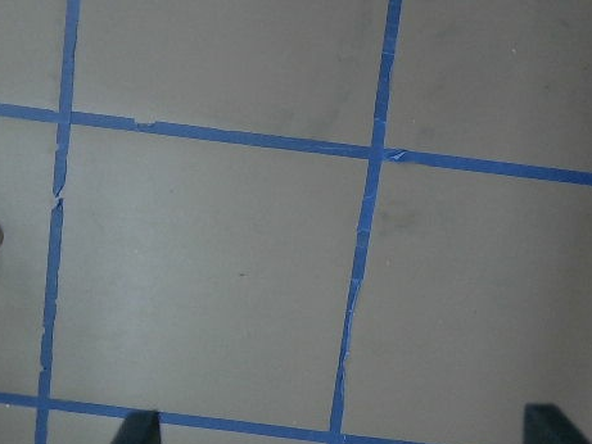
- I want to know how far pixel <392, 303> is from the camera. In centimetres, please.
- 48.1 cm
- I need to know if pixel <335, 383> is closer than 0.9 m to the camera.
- Yes
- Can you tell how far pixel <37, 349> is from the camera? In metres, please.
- 0.488 m
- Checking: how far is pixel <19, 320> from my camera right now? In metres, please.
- 0.485 m
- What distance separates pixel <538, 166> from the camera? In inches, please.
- 18.2 in
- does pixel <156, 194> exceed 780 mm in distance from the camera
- No
